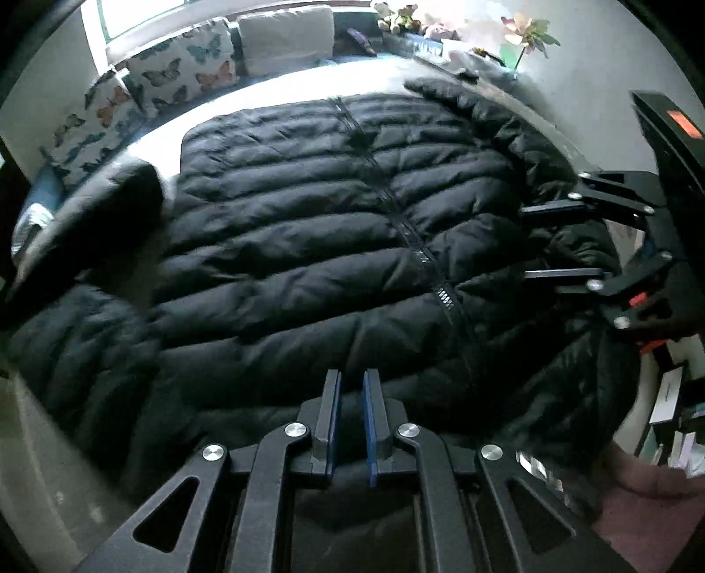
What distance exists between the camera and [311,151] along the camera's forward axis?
0.256 metres

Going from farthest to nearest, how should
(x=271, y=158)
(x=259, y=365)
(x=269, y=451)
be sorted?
(x=271, y=158), (x=259, y=365), (x=269, y=451)

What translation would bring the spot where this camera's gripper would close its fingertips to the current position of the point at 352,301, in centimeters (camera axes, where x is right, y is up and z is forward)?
(0.0, 3.6, 6.6)

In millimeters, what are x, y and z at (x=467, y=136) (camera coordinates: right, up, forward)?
(147, 215, 281)

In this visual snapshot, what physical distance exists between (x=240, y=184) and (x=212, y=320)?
13.3 centimetres

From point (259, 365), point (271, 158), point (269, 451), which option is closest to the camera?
point (269, 451)

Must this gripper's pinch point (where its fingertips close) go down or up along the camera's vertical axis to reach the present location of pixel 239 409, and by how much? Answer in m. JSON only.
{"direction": "down", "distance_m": 0.036}

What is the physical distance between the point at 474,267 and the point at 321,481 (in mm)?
191

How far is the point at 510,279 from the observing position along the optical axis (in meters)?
0.198

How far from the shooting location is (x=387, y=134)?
10.62 inches

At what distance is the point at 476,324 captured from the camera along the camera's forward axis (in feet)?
0.616

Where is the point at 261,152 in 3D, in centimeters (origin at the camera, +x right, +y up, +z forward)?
(-9.9, 16.3, 25.1)

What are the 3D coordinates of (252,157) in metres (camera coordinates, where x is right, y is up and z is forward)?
(-0.106, 0.154, 0.245)

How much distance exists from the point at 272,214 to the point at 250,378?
0.441 feet

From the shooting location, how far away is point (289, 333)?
0.182m

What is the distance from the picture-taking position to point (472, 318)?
0.189m

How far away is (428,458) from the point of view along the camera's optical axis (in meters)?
0.062

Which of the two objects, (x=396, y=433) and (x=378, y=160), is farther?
(x=378, y=160)

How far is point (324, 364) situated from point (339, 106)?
0.326m

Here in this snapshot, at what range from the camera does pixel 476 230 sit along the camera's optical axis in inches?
8.32

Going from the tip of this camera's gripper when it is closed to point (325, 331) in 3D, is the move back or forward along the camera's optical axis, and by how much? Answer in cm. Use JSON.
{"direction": "forward", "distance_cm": 5.3}

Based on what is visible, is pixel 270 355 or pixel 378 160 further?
pixel 378 160

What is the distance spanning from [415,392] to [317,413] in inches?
4.06

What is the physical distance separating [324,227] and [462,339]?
138mm

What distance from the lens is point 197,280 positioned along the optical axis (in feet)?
0.629

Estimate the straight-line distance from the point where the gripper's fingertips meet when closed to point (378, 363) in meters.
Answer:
0.052
